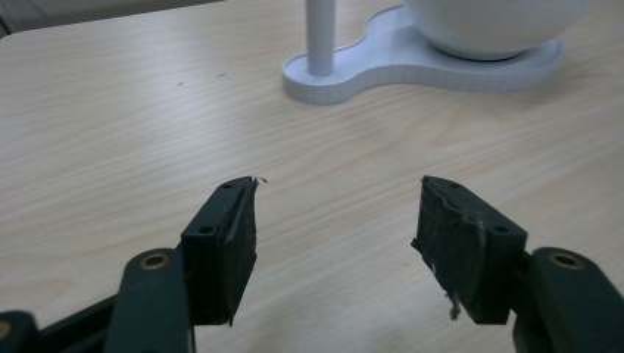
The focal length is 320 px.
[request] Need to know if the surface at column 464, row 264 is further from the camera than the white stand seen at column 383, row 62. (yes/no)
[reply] no
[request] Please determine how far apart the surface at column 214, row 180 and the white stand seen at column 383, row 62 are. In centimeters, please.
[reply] approx. 16.4 centimeters
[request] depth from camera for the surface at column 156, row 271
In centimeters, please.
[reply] approx. 6.4 centimeters
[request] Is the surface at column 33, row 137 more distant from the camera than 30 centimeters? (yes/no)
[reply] no
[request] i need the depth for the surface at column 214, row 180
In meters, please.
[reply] approx. 0.180 meters
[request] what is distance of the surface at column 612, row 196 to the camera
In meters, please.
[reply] approx. 0.170 meters
